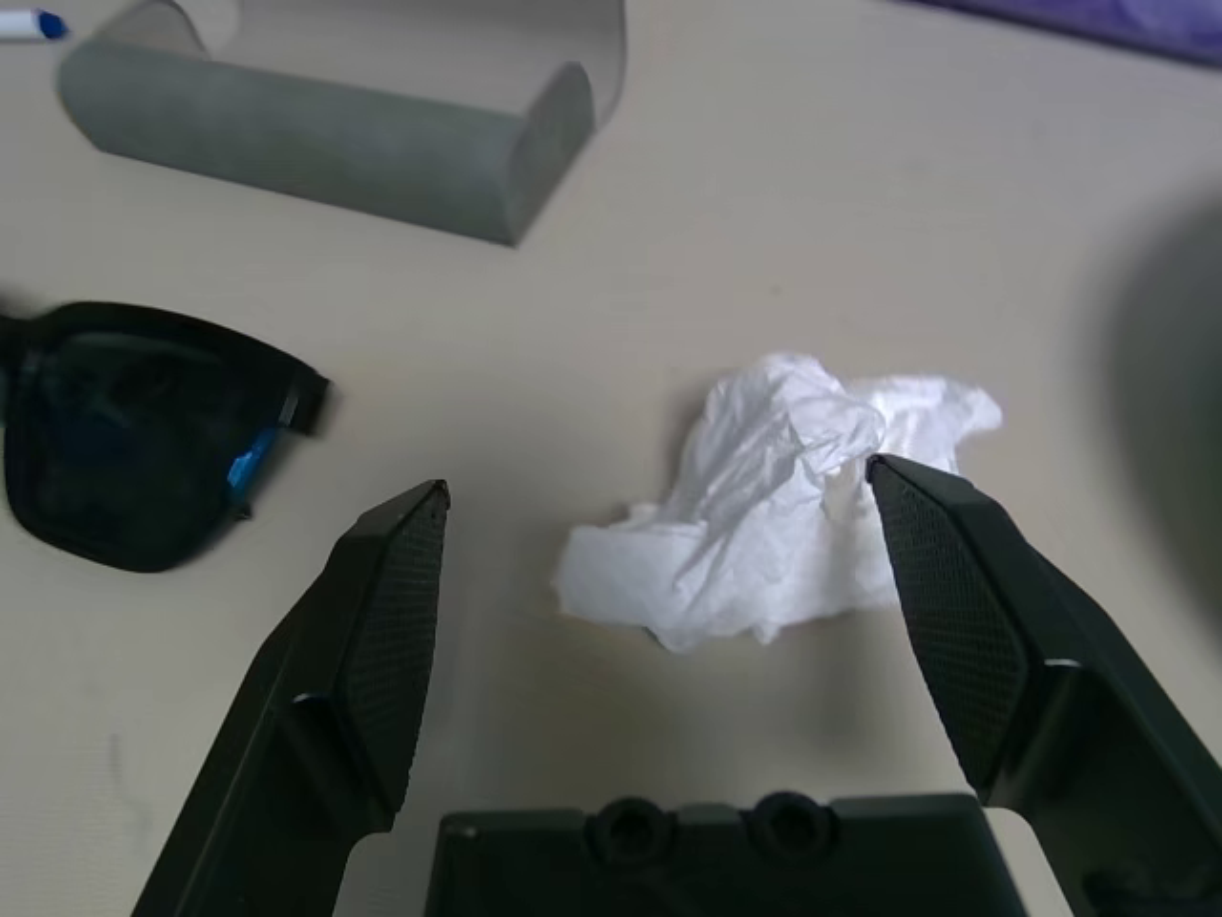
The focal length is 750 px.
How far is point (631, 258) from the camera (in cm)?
20.2
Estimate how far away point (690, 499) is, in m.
0.157
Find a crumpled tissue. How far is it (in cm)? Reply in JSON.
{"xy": [766, 503], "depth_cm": 14.2}
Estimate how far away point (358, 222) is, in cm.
21.1
